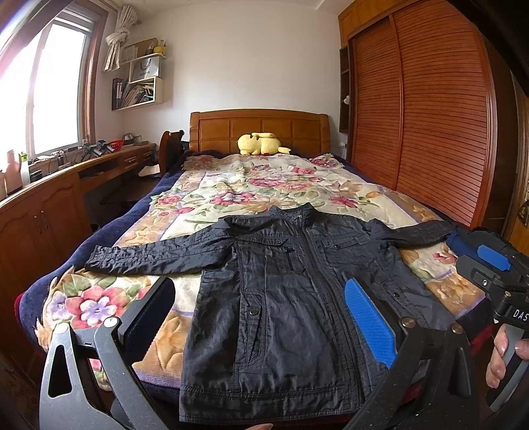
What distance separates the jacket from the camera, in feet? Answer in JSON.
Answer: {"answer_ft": 0.9}
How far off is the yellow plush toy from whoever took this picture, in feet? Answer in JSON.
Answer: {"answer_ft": 5.5}
